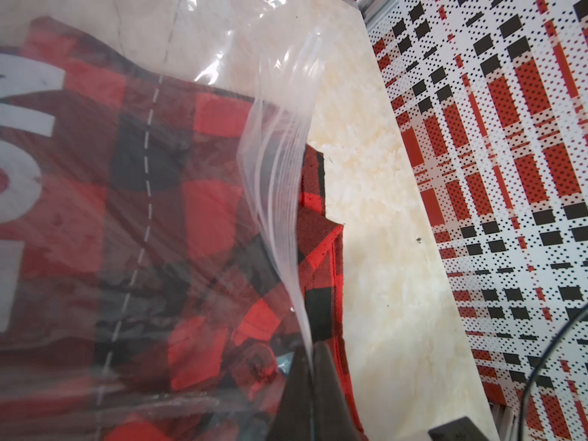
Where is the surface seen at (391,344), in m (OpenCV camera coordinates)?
(0.110, 0.130, 0.271)

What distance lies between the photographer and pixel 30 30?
13.8cm

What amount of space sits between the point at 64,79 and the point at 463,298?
0.588 metres

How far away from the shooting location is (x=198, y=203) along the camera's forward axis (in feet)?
0.550

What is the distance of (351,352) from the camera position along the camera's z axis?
233 mm

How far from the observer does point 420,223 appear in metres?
0.369

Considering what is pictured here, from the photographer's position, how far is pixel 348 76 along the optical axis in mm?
335

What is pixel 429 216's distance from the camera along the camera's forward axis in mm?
468

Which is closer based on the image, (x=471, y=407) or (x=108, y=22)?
(x=108, y=22)

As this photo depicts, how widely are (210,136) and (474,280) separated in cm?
49.0

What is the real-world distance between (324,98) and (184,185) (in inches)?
7.96

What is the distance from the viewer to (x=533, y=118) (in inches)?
13.01

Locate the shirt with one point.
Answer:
(201, 199)

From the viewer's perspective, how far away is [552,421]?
391 mm

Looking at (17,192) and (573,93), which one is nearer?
(17,192)

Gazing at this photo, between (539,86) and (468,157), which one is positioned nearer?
(539,86)

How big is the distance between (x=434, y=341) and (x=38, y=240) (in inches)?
15.57

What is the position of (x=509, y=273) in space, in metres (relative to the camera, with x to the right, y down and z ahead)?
(0.361, 0.084, 0.392)
